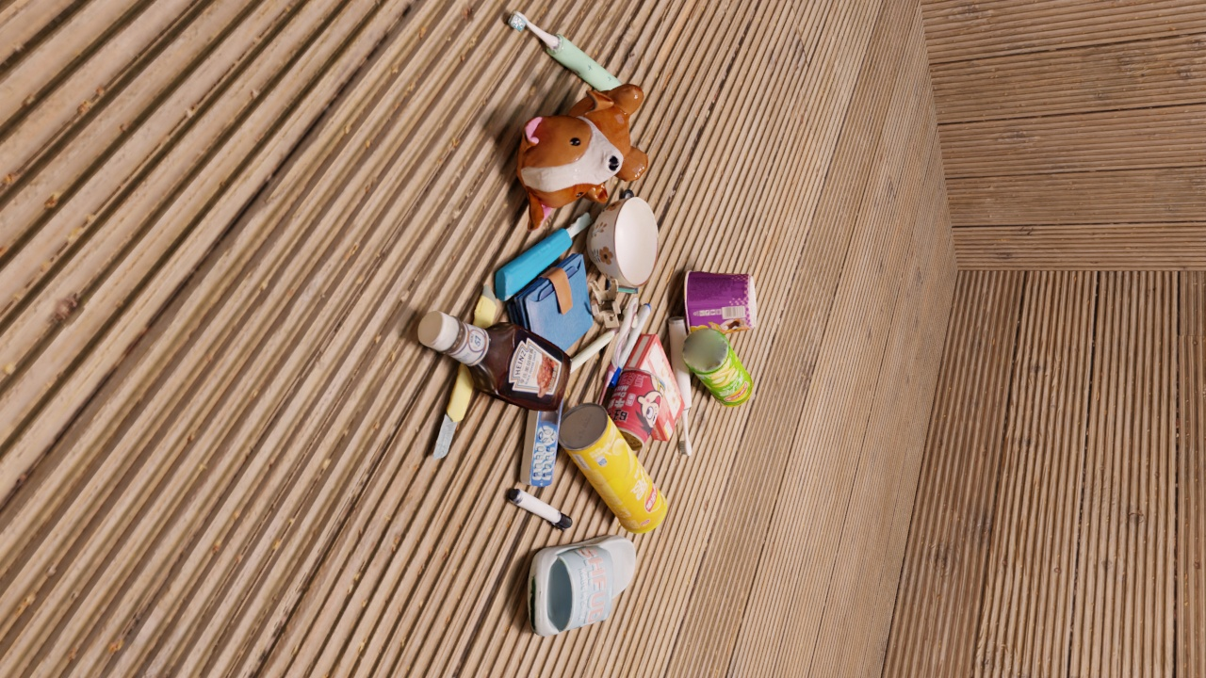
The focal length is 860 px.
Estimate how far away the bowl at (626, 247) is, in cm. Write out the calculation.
Edges: (633, 196), (633, 288)
True size across the view ~ 11.7 cm
Size in the image = 288 - 196 = 92 px
Depth = focal length * true size / size in the image = 860 * 11.7 / 92 = 109.4 cm
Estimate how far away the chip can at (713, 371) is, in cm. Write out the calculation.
Edges: (693, 331), (739, 405)
True size across the view ~ 13.6 cm
Size in the image = sqrt((739 - 693)**2 + (405 - 331)**2) = 87 px
Depth = focal length * true size / size in the image = 860 * 13.6 / 87 = 134.4 cm
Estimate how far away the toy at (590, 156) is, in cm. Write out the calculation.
Edges: (518, 148), (643, 101)
True size across the view ~ 15.2 cm
Size in the image = sqrt((643 - 518)**2 + (148 - 101)**2) = 134 px
Depth = focal length * true size / size in the image = 860 * 15.2 / 134 = 97.6 cm
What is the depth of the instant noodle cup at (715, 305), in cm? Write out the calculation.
Edges: (683, 302), (756, 302)
True size across the view ~ 11.1 cm
Size in the image = 756 - 683 = 73 px
Depth = focal length * true size / size in the image = 860 * 11.1 / 73 = 130.8 cm
